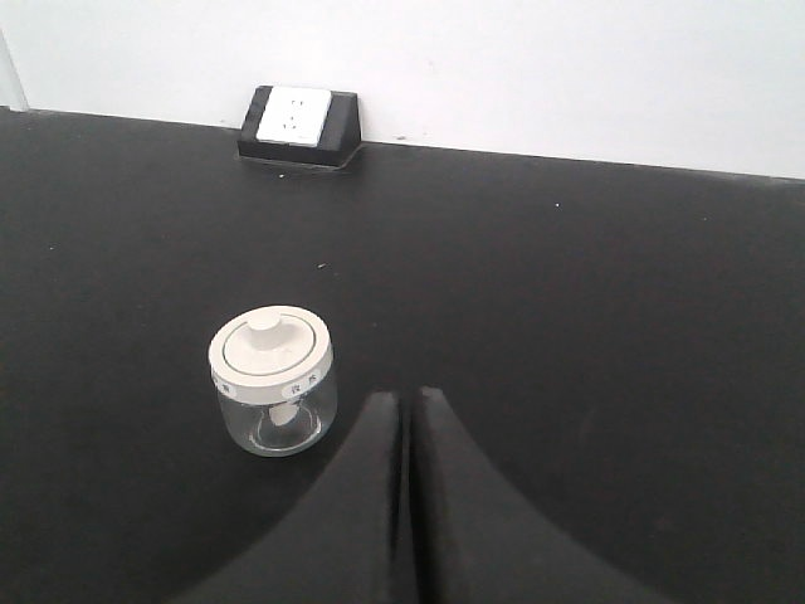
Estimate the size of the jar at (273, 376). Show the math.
Actual size ≈ 10.3 cm
Endpoints: (262, 307), (287, 455)
Size in pixels = √((287 − 262)² + (455 − 307)²) = 150 px
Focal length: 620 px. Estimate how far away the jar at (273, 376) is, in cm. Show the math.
Depth = focal length × actual size ÷ size in pixels = 620 × 10.3 ÷ 150 = 42.6 cm
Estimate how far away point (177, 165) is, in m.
0.82
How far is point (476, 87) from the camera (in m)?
0.79
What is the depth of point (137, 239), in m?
0.68
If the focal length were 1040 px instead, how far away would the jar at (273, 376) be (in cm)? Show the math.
Depth = focal length × actual size ÷ size in pixels = 1040 × 10.3 ÷ 150 = 71.4 cm
